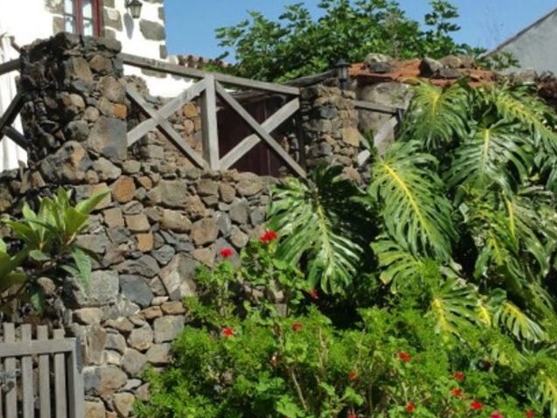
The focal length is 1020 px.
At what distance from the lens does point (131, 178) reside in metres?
6.51

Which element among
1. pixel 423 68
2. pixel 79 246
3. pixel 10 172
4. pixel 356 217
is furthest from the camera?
pixel 423 68

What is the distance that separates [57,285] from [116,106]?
1.23 meters

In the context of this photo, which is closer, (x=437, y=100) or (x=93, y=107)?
(x=93, y=107)

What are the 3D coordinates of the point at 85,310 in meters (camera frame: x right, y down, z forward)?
(-1.15, 0.60, 6.01)

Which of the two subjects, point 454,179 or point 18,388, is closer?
point 18,388

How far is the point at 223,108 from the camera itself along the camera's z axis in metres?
10.0

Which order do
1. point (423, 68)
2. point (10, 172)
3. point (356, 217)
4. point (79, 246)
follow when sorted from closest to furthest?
point (79, 246) < point (10, 172) < point (356, 217) < point (423, 68)

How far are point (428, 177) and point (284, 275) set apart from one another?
1871 mm

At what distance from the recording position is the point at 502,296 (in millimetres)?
7772

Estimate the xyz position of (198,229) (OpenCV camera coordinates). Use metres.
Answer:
(-0.55, 0.14, 6.93)

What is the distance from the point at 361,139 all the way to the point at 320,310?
1.85 m

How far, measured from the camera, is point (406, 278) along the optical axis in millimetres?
7227

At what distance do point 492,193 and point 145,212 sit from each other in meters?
3.19

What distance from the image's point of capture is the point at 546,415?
7.08 meters

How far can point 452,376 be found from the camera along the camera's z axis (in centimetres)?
601

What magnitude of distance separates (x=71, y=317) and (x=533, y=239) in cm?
409

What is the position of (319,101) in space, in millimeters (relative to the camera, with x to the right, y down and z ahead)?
(333, -883, 8397)

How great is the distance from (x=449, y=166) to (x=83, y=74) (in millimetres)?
3541

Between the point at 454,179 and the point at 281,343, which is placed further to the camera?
the point at 454,179

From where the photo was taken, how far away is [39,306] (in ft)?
17.6

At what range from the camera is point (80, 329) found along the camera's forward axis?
5970mm

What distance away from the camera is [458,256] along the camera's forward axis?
8245mm
